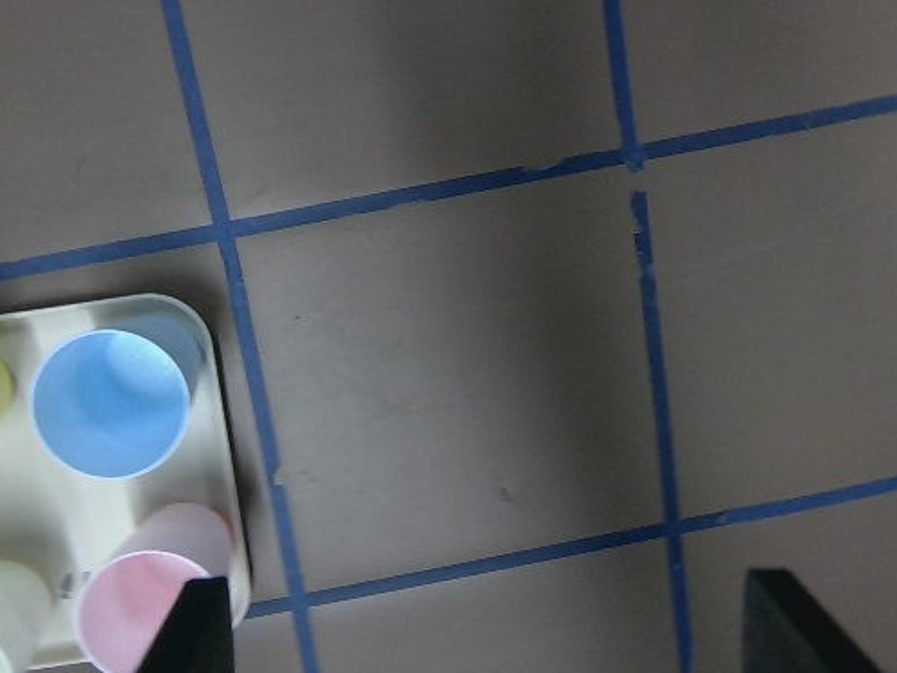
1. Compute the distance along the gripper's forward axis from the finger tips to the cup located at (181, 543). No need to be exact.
11in
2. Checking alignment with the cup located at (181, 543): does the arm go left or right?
Left
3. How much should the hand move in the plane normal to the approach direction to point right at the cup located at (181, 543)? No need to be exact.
Left 6in, down 4in
